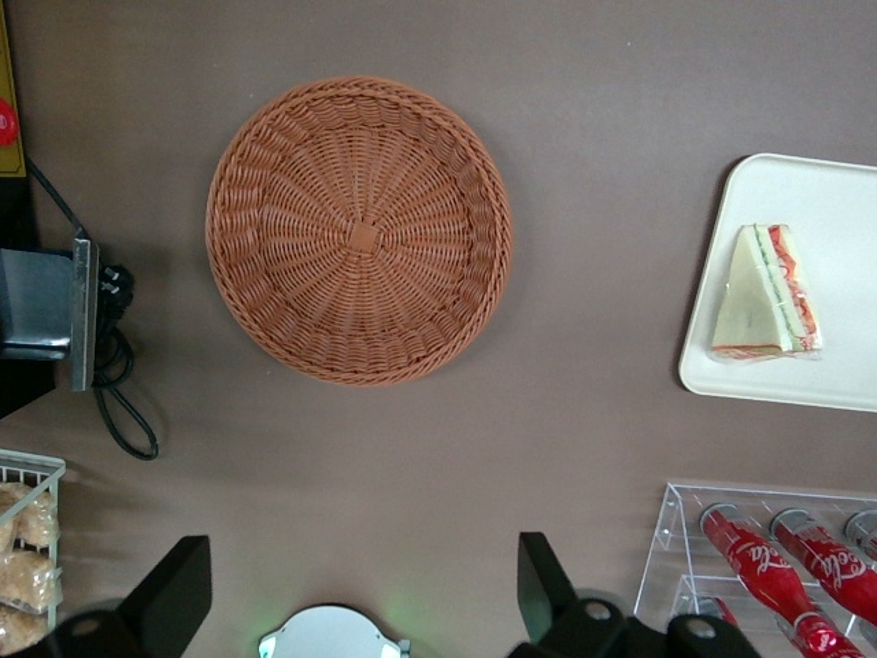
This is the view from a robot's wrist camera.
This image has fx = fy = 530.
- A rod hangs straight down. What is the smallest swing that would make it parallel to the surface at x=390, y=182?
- Approximately 87 degrees
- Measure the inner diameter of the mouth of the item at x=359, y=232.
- Approximately 274 mm
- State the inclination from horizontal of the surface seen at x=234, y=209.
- Approximately 60 degrees
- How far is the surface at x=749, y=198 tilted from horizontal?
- Approximately 1 degree
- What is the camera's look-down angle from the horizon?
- Approximately 74 degrees
